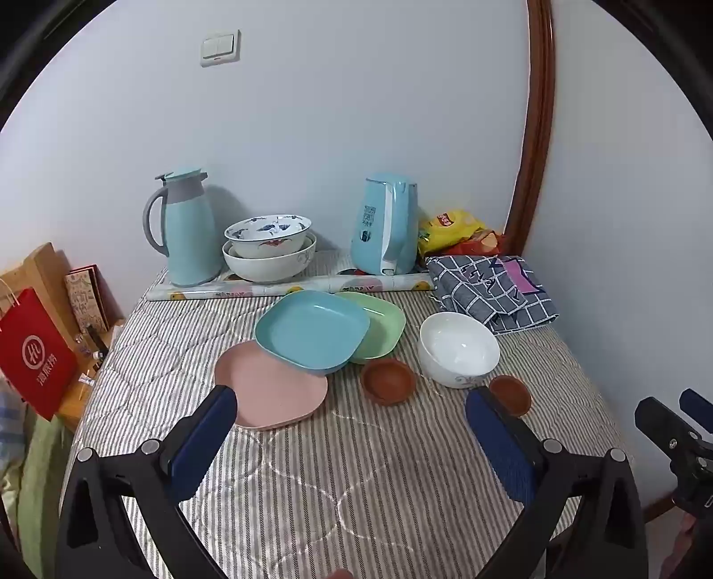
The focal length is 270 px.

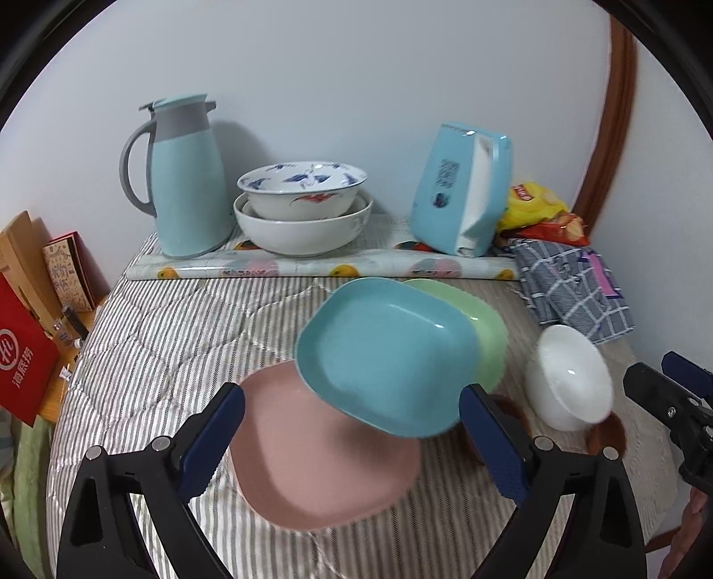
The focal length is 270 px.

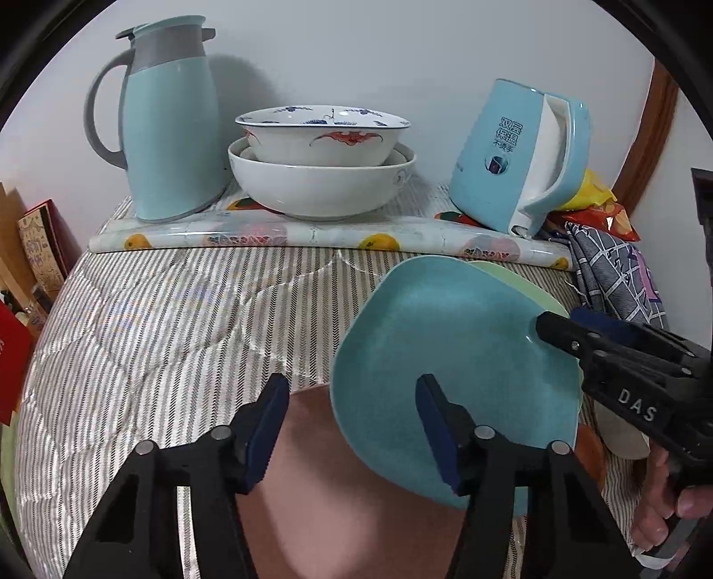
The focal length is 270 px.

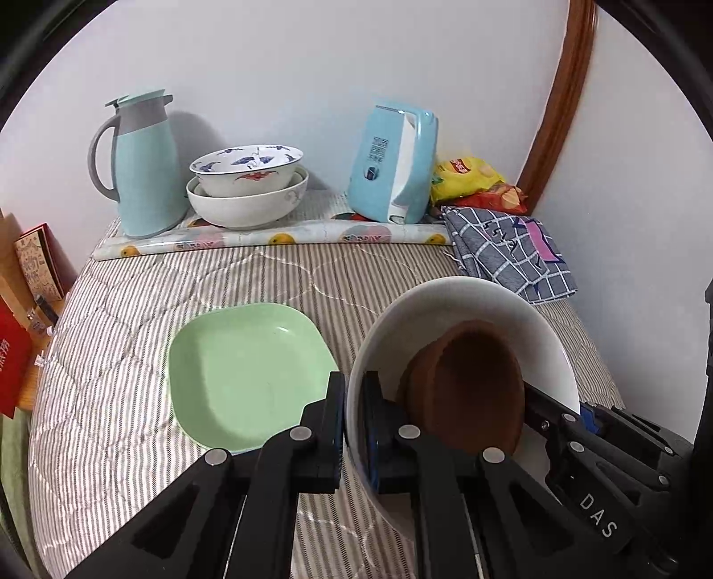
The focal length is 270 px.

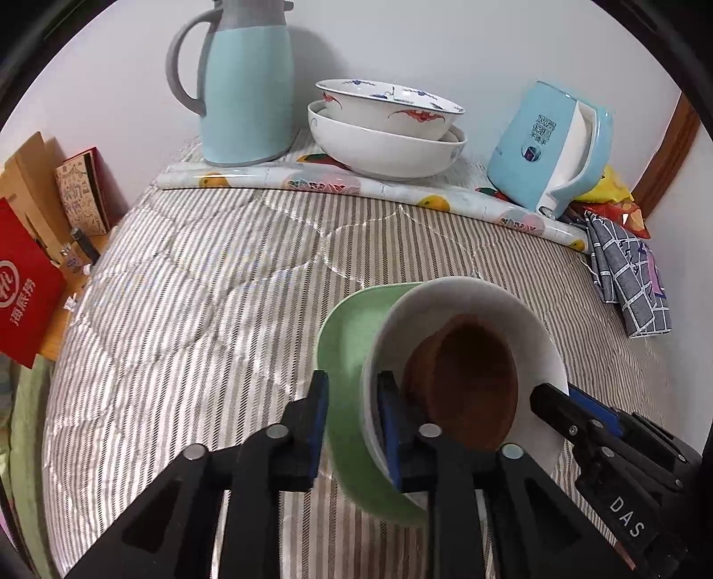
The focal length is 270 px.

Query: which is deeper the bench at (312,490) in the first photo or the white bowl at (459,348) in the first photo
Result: The white bowl.
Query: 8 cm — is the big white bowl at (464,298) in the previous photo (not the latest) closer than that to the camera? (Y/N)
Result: N.
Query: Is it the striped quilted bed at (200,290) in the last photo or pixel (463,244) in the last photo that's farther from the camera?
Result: Pixel (463,244) in the last photo.
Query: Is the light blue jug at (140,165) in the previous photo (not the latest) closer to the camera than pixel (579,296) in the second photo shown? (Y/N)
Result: Y.
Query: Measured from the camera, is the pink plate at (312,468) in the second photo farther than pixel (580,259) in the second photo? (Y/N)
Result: N.
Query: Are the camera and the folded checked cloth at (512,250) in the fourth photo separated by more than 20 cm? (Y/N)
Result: Y.
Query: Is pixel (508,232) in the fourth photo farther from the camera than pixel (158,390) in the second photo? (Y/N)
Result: Y.
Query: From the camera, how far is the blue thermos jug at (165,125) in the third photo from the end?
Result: ~17.6 cm.
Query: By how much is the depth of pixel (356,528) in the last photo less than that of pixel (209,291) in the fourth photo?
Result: 18.0 cm.
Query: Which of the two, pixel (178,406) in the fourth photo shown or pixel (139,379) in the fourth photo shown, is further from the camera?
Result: Pixel (139,379) in the fourth photo shown.
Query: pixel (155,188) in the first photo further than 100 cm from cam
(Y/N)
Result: N.
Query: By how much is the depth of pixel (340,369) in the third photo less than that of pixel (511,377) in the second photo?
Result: 15.0 cm.
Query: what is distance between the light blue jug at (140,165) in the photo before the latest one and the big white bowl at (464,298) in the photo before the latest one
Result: ~44.8 cm.
